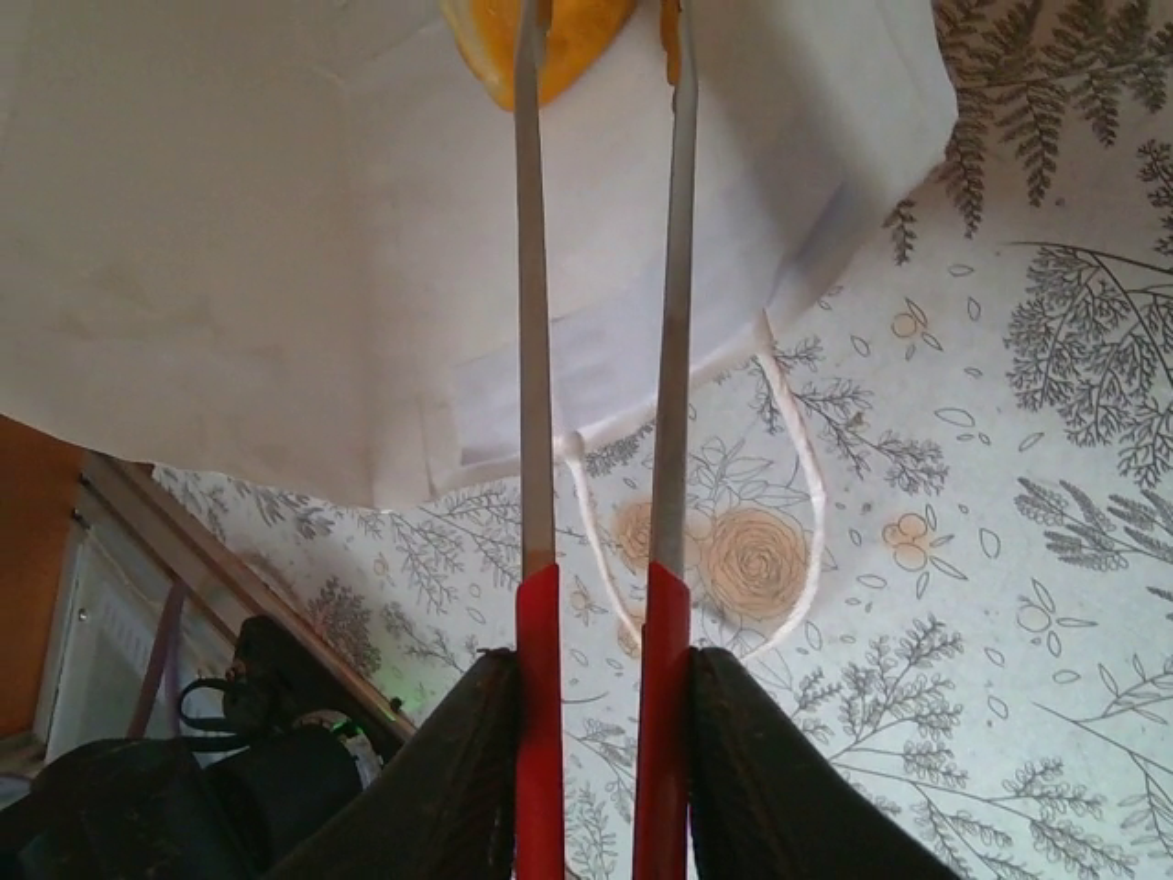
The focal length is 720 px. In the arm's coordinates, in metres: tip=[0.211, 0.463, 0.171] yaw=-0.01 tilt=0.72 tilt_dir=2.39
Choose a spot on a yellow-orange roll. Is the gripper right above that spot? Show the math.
Yellow-orange roll: pixel (569, 37)
Spot straight below the gripper: (604, 685)
Gap right in the image ~ -0.081 m
Gap up in the image ~ 0.165 m
Image right, in the arm's axes = (cos(yaw), sin(yaw)) = (cos(-0.01), sin(-0.01)) = (1.000, -0.010)
Image up, in the arm's axes = (-sin(yaw), cos(yaw)) = (0.010, 1.000)
Move = gap right * image right + gap up * image up = -0.081 * (1.000, -0.010) + 0.165 * (0.010, 1.000) = (-0.079, 0.166) m
Target = tip + move = (0.211, 0.463) + (-0.079, 0.166) = (0.132, 0.629) m
Length of the move = sqrt((-0.079)**2 + 0.166**2) = 0.184 m
Lined up (within 0.02 m)? 0.184 >= 0.02, so no
